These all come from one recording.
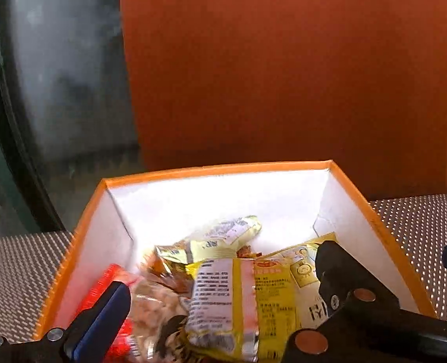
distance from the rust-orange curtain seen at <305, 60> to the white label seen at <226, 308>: 263 mm
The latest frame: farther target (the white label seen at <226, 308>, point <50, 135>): point <50, 135>
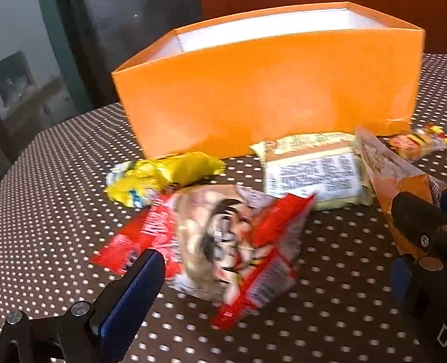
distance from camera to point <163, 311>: 158 mm
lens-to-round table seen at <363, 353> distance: 105 mm
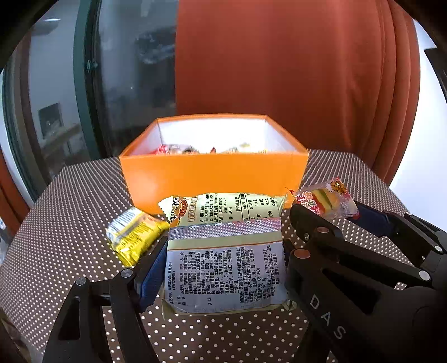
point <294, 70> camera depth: 380 mm
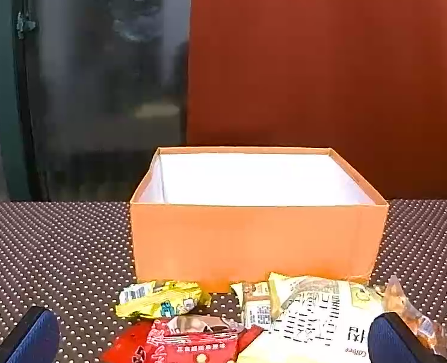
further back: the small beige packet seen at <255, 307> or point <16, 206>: point <16, 206>
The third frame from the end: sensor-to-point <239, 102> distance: 204 mm
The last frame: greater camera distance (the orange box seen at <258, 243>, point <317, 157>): point <317, 157>
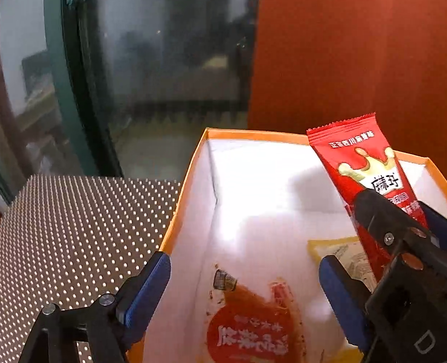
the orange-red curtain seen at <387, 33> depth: 141 mm
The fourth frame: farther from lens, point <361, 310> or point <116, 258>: point <116, 258>
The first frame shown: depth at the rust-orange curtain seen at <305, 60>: 246 mm
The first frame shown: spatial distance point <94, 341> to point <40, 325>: 100 mm
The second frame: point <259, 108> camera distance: 206 mm
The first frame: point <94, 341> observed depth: 65 mm
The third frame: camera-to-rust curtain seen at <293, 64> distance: 368 mm
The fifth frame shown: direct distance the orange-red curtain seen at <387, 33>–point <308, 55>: 92 mm
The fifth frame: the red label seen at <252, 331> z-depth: 177 mm
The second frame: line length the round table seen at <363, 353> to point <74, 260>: 227 mm
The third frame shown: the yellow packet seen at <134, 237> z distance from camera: 209 mm
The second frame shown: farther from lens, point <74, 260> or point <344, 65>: point <74, 260>
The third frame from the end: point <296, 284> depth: 63 mm
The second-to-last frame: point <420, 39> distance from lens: 545 mm
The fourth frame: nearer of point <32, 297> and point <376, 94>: point <32, 297>
